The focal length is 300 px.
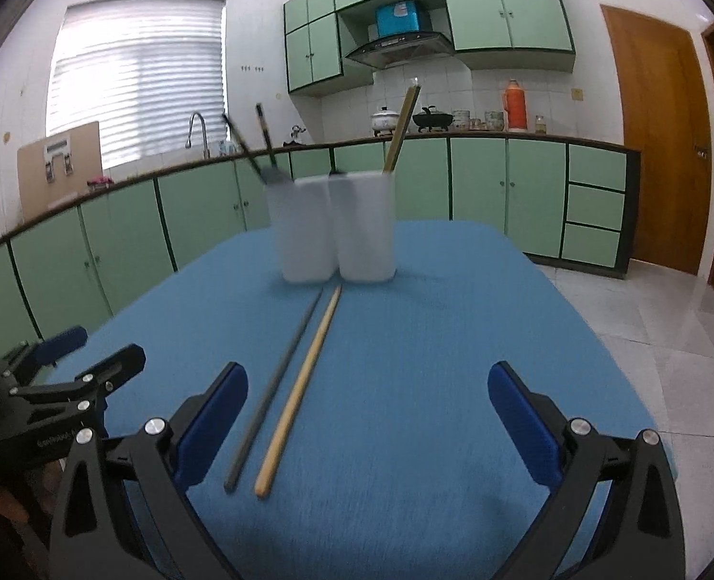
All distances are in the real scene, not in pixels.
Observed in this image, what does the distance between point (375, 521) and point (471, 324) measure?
181mm

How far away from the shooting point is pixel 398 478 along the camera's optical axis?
12.8 centimetres

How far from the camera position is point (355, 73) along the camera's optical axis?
1.93 m

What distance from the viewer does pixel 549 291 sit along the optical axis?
27.5cm

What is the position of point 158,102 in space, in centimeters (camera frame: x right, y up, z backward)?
(-137.3, 125.7, -135.5)

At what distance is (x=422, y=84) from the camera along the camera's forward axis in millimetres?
1917

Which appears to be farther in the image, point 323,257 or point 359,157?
point 359,157

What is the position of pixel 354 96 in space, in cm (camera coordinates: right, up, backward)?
(-3.9, 178.8, -231.2)

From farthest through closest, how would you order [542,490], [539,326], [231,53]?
1. [231,53]
2. [539,326]
3. [542,490]

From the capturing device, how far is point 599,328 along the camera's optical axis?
92.2 centimetres

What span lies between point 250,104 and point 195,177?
1112 mm

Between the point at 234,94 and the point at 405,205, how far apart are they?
1.62 meters

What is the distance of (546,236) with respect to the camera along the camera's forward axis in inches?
56.97

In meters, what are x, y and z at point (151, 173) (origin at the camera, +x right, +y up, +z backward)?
(-1.019, 0.565, -1.108)

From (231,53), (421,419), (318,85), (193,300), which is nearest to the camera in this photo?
(421,419)

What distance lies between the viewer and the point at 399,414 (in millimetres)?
168

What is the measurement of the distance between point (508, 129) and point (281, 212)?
66.72 inches

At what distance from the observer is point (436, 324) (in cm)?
24.9

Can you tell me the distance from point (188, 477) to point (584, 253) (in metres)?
1.89

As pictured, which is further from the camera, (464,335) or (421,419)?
(464,335)

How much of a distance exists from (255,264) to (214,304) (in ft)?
0.43

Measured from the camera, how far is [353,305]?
295 mm

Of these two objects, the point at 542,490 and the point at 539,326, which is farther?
the point at 539,326
